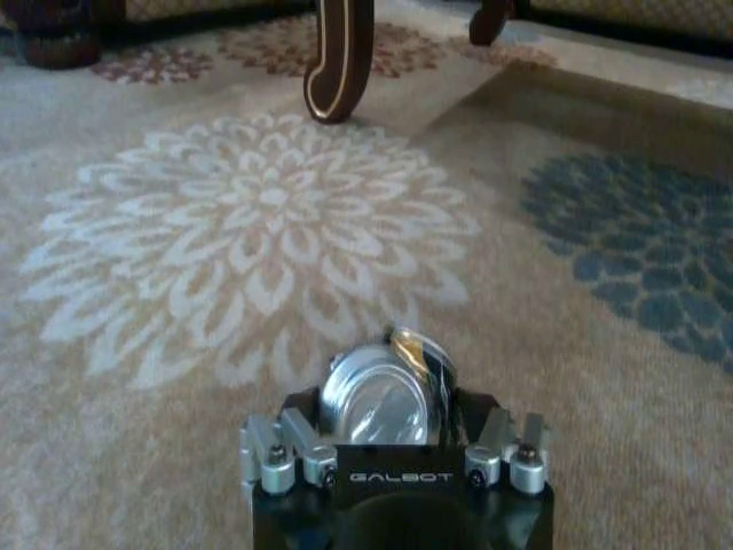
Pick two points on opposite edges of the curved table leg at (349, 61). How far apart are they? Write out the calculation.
Real size ≈ 7.9 cm
Edges: (317, 56), (370, 65)
Size in pixels = √((370 − 317)² + (65 − 56)²) = 54 px
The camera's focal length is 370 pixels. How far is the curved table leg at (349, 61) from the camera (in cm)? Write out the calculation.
Depth = focal length × real size / size in pixels = 370 × 7.9 / 54 = 54.1 cm
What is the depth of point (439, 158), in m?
0.52
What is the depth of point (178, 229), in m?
0.37
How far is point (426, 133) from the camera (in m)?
0.57
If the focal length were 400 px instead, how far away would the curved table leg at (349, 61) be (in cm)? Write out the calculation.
Depth = focal length × real size / size in pixels = 400 × 7.9 / 54 = 58.5 cm
